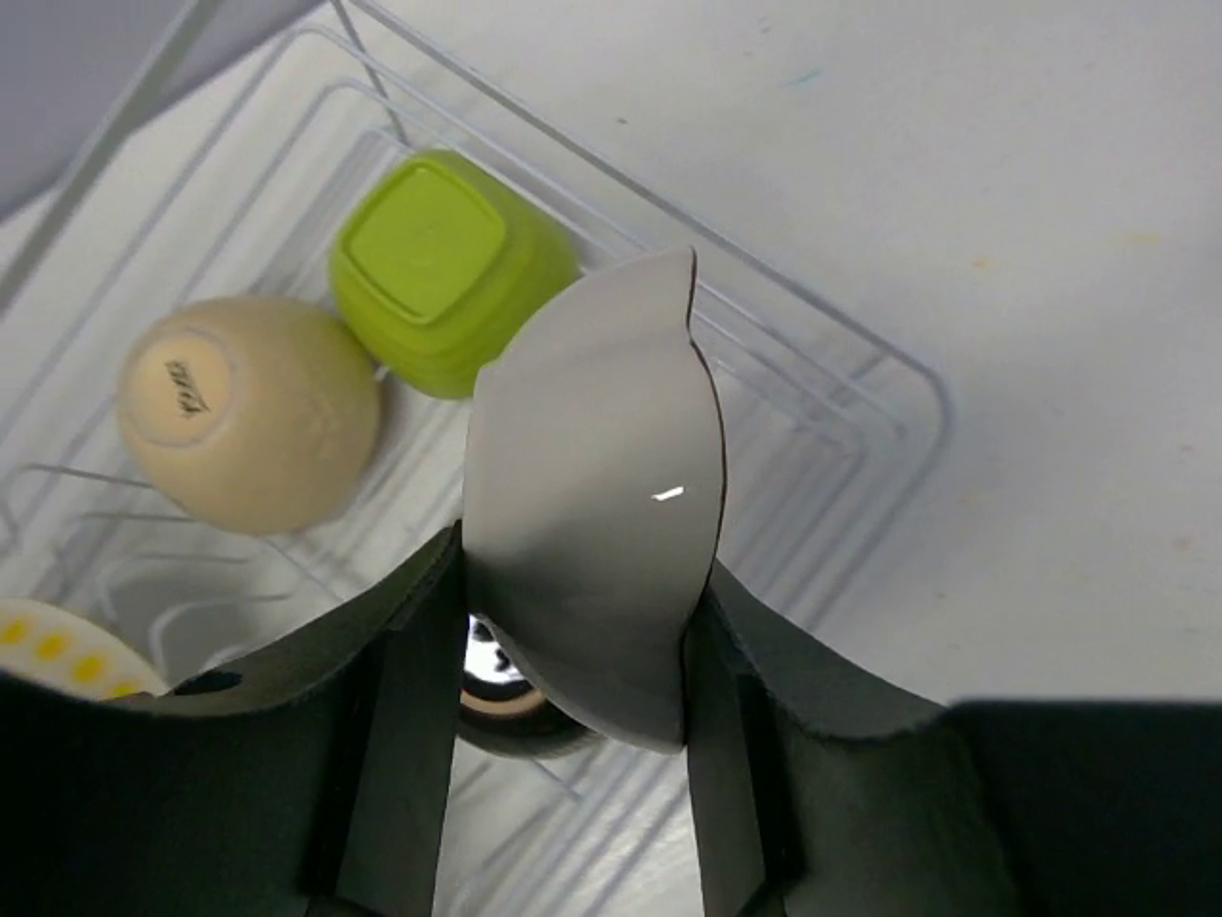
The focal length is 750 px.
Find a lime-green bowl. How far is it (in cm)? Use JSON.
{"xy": [443, 258], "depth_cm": 30.2}
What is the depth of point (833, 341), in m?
0.35
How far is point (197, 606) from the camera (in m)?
0.38
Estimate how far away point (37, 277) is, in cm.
40.3
